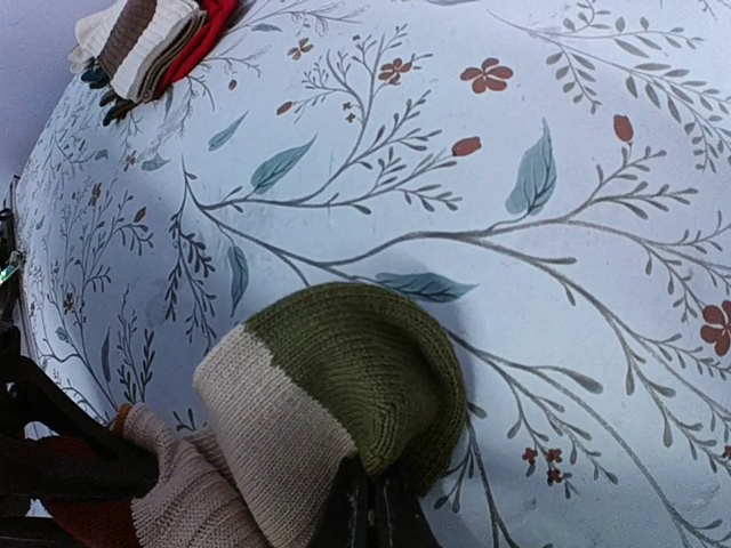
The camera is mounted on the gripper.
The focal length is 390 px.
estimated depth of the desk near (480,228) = 4.1 in
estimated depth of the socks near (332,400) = 3.5 in
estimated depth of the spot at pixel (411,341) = 3.7 in
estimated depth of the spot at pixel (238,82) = 6.9 in
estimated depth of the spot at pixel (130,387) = 6.1 in
